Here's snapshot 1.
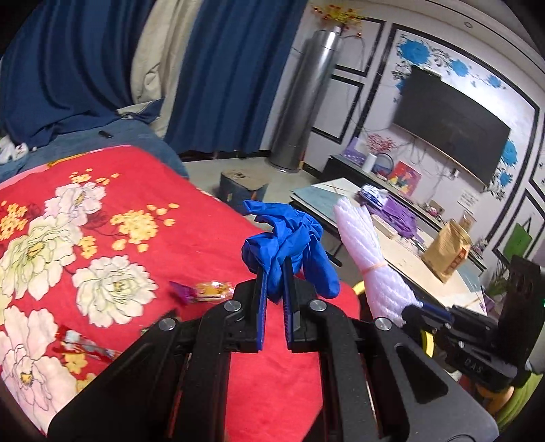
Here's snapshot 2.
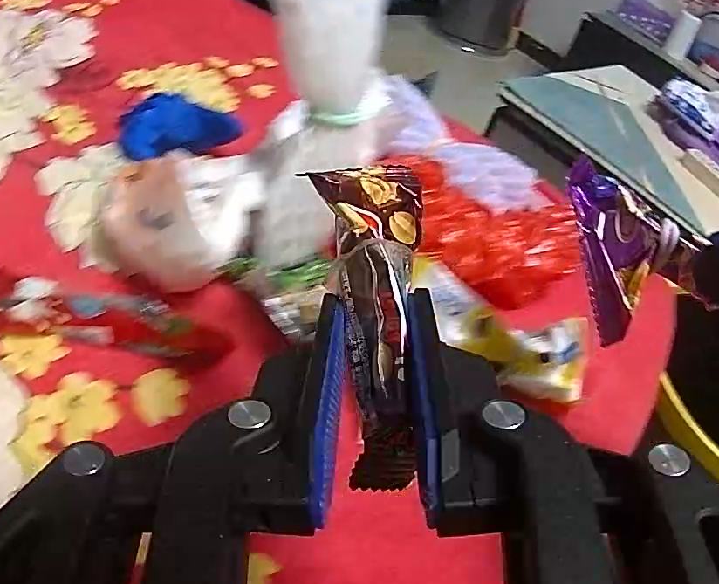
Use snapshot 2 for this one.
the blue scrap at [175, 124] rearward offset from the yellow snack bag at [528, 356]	0.06 m
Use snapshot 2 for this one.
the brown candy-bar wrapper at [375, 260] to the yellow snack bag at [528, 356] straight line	0.13 m
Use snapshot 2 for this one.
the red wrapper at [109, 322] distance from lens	0.20 m
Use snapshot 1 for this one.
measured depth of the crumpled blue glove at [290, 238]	0.12 m
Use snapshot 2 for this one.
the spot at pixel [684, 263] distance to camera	0.15 m
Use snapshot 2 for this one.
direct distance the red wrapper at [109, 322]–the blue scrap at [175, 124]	0.14 m
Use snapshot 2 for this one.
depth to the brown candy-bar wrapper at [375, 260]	0.12 m
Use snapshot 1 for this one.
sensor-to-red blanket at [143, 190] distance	0.36 m
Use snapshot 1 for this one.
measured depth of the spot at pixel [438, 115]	1.39 m
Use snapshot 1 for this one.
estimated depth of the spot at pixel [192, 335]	0.06 m
